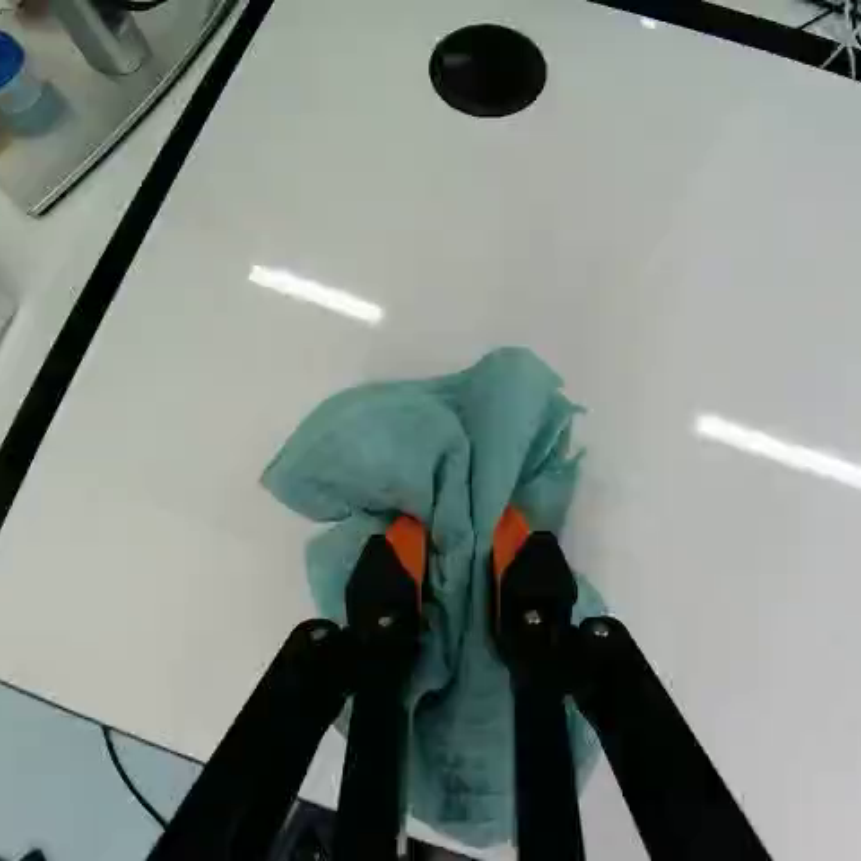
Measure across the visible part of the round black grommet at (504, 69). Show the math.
Real span ≈ 8.6 cm
Edge pixels: (429, 69), (546, 69)
Span in pixels = 546 − 429 = 117 px
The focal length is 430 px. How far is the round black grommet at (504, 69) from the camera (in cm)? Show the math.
Depth = focal length × real span ÷ span in pixels = 430 × 8.6 ÷ 117 = 31.6 cm
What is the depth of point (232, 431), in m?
0.258
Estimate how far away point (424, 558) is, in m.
0.147
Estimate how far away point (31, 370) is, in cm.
32.5
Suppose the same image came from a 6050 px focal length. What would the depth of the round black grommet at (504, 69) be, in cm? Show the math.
Depth = focal length × real span ÷ span in pixels = 6050 × 8.6 ÷ 117 = 444.7 cm
